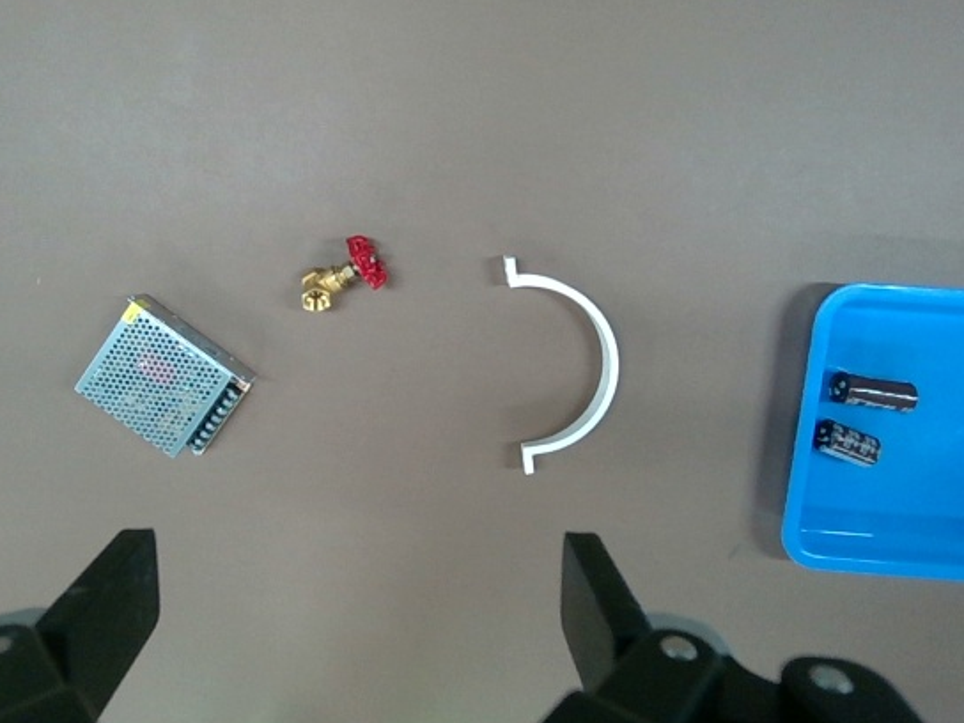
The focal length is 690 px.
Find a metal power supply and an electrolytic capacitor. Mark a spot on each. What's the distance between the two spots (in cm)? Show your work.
Metal power supply: pixel (167, 381), depth ≈ 61.5 cm
Electrolytic capacitor: pixel (847, 387), depth ≈ 60.1 cm
Gap in the image plane ≈ 60.4 cm
Depth gap = 61.5 − 60.1 = 1.4 cm
Total distance = √(gap in the image plane² + depth gap²) = √(60.4² + 1.4²) = 60.4 cm
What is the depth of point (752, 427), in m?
0.638
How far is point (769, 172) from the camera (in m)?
0.606
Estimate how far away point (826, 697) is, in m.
0.092
